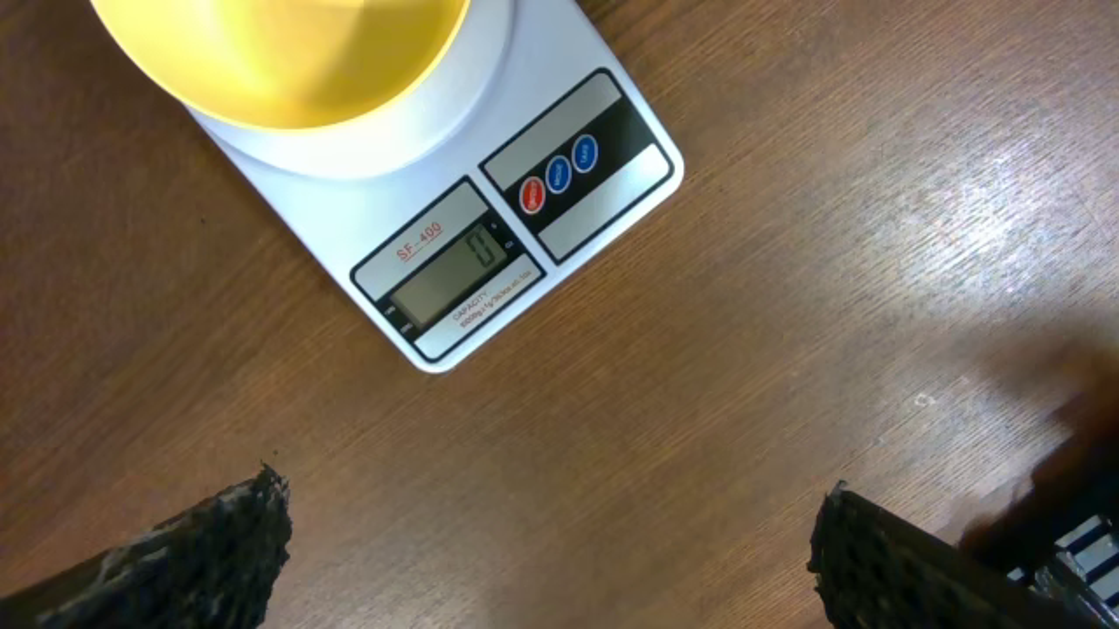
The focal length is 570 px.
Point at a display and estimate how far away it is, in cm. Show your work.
Pixel: (472, 255)
Edges: (403, 312), (493, 239)
Span in the image = √((493 − 403)² + (312 − 239)²) = 116 px
Physical span ≈ 5.1 cm
Depth = focal length × physical span / span in the image = 570 × 5.1 / 116 = 25.1 cm
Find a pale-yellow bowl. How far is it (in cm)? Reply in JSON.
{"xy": [277, 63], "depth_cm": 21.2}
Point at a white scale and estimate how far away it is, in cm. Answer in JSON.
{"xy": [451, 210], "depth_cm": 24.4}
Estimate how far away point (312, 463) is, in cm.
28.1
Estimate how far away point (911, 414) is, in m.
0.294
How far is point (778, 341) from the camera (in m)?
0.283
